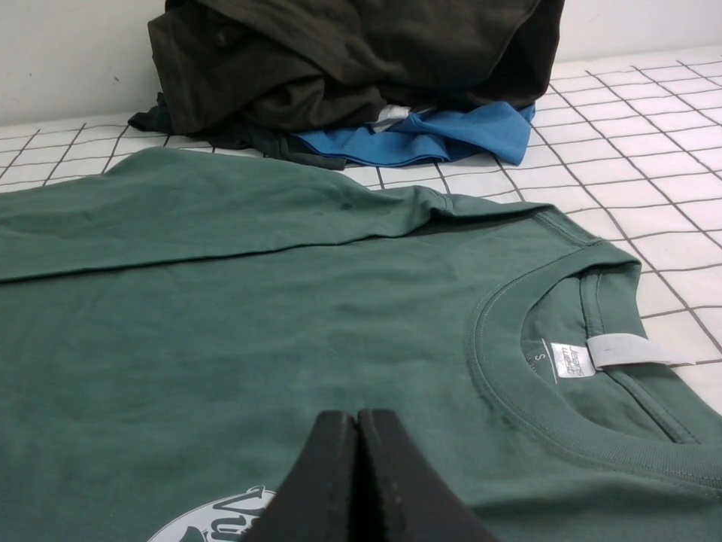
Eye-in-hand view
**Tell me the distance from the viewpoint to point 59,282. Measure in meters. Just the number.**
0.430

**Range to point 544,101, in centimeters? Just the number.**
67.6

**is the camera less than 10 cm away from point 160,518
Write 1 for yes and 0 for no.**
0

